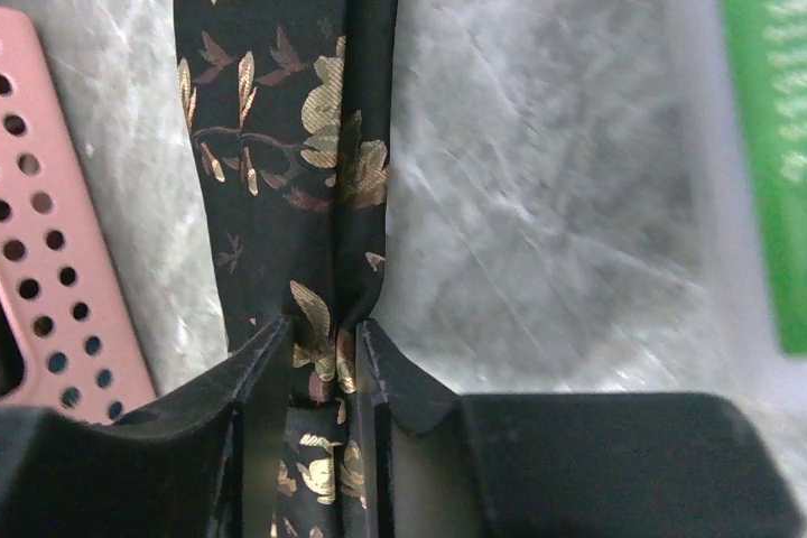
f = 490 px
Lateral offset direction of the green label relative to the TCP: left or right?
right

